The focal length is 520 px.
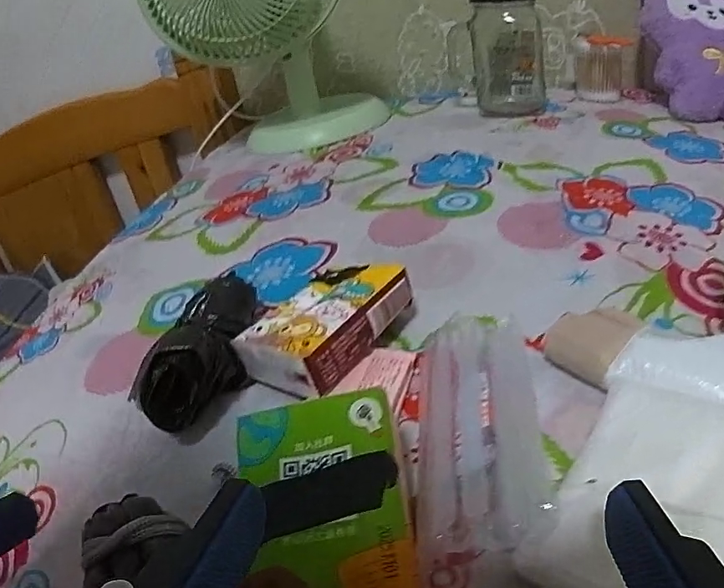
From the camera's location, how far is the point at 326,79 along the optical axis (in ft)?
2.217

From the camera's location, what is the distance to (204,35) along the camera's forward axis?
1.475 feet

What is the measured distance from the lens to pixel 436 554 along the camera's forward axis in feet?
0.489

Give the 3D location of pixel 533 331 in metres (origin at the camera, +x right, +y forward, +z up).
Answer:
(0.079, 0.228, -0.017)

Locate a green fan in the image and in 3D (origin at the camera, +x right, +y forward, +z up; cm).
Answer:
(251,4), at (-11.1, 42.3, 27.2)

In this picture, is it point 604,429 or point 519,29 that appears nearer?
point 604,429

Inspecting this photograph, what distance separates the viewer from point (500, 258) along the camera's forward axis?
0.285 metres

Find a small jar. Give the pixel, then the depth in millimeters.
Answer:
(602, 67), 506 millimeters

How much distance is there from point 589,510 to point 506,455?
3.1 cm

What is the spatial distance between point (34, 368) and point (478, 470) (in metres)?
0.311

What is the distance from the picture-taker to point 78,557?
0.569 ft

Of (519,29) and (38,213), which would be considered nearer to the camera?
(519,29)

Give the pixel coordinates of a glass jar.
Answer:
(506, 46)

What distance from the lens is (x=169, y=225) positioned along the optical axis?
45.1cm

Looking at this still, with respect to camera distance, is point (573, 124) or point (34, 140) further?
point (34, 140)

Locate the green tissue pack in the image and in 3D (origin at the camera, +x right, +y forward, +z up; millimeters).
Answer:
(327,569), at (-11, 124, -73)

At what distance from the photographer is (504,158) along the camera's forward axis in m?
0.412

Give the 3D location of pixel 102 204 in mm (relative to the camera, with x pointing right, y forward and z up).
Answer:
(-472, 841, 170)

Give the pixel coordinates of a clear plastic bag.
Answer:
(481,430)

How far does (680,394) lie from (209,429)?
19.6 centimetres

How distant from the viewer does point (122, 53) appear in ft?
2.272

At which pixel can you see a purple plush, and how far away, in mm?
[702, 46], 417 mm

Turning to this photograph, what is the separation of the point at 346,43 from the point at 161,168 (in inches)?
13.71
